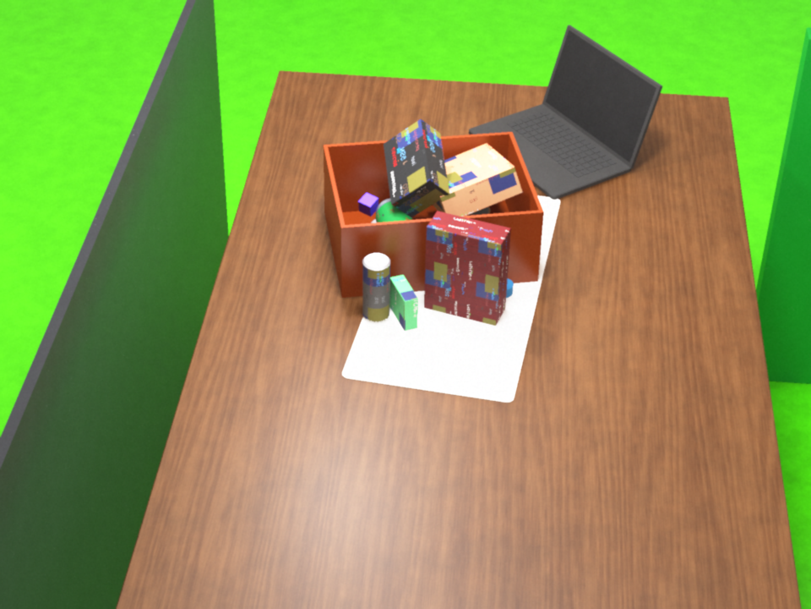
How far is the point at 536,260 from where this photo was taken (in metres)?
3.166

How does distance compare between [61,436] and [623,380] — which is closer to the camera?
[61,436]

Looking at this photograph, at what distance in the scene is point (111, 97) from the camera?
5401mm

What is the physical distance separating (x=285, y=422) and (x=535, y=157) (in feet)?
3.312

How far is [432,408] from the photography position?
289.5cm

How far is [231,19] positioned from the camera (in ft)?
19.231

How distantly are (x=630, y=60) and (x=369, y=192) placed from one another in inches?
100.54

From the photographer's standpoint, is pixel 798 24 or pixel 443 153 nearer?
pixel 443 153

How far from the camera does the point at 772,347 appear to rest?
13.804ft

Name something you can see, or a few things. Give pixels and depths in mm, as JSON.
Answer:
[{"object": "box", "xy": [404, 303], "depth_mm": 3026}]

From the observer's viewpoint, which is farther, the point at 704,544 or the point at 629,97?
the point at 629,97

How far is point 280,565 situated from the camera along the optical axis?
8.481ft

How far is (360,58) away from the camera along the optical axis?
18.512 feet

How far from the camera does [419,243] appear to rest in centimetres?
309.4

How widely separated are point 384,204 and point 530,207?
0.295 m

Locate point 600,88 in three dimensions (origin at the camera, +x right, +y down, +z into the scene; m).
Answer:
(0.440, -0.488, 3.571)

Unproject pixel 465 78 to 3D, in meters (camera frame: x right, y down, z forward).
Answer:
(0.212, -0.793, 5.546)

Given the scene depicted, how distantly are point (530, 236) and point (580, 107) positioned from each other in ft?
2.007
